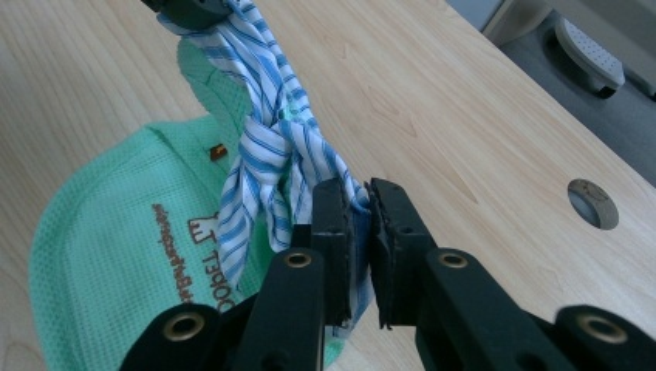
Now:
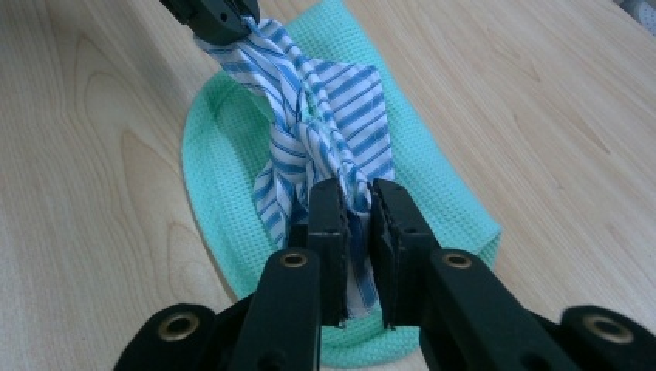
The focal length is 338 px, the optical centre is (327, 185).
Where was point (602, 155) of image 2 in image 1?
[470, 205]
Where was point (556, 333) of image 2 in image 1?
on the gripper
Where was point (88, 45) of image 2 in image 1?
out of view
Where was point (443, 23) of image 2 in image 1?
[323, 87]
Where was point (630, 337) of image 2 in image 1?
on the gripper
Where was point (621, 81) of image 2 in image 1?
[495, 126]
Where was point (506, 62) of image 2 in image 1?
[384, 120]
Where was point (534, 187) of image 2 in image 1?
hidden
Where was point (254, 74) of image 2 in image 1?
moved
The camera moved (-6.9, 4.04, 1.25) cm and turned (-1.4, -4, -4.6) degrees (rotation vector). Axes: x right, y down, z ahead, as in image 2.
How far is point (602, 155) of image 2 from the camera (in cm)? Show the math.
In image 1: (470, 205)
Lens distortion: small
Corrected for the turn = (470, 205) rotated by (1.4, 4, 4.6) degrees = (497, 210)
Shift in x = 497 − 602 = -105 px
Pixels from centre = 497 − 327 = 170 px
Depth = (focal length × move right − pixels from centre × move ahead) ÷ shift = (338 × (-6.9) − 170 × 1.25) ÷ (-105) = (-2332.2 − 212.5) ÷ (-105) = -2544.7 ÷ (-105) = 24.2 cm
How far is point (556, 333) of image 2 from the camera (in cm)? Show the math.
In image 1: it moves with the camera, so can't triangulate
Depth by eye ≈ 5.7 cm
